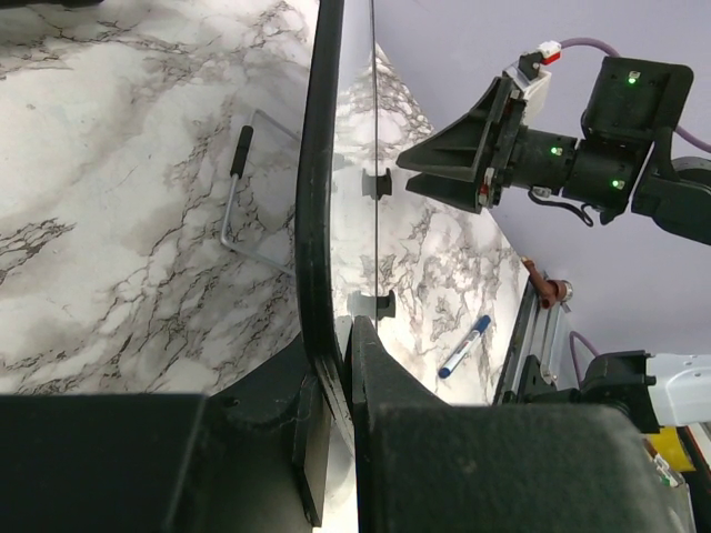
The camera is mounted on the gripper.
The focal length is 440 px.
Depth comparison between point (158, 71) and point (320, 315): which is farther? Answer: Point (158, 71).
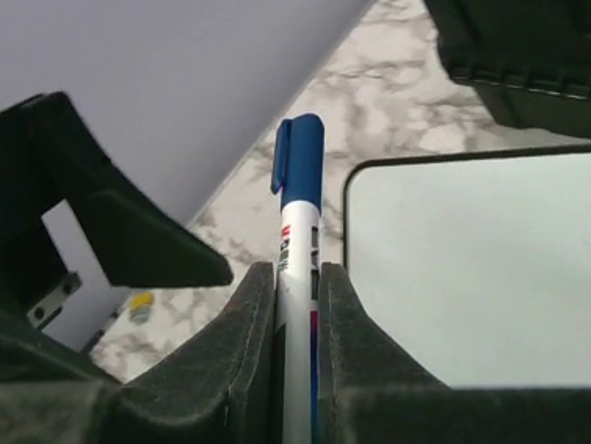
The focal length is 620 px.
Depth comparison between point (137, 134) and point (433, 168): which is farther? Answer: Point (137, 134).
